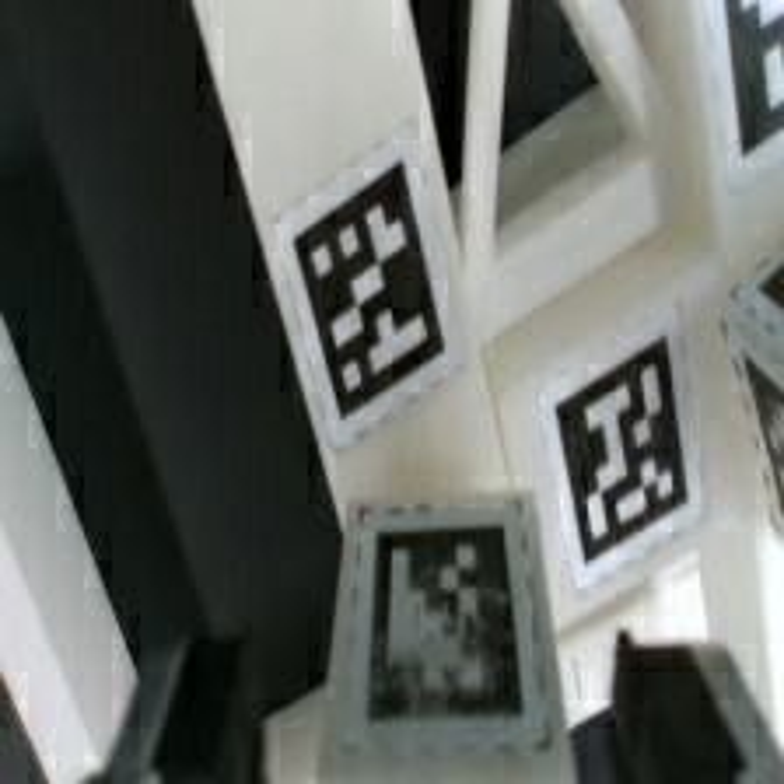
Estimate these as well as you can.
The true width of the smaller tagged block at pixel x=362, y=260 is 2.6 centimeters.
